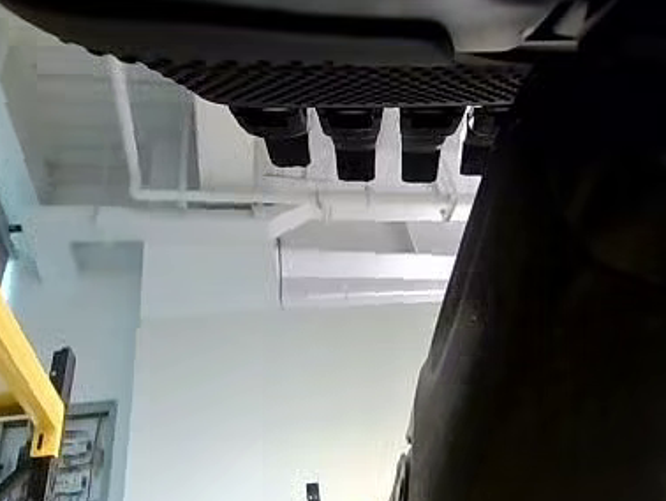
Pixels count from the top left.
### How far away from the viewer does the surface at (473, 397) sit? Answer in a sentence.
I'd estimate 6.6 cm.

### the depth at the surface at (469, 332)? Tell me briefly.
Looks like 6.8 cm.

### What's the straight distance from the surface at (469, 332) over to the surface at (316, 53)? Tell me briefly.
Looks like 4.0 cm.

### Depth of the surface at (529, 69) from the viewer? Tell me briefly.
Approximately 6.2 cm.

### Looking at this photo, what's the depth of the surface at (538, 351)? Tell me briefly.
Estimated at 5.7 cm.

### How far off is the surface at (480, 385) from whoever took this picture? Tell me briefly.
Looks like 6.5 cm.

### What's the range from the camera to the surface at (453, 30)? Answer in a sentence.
The depth is 5.8 cm.

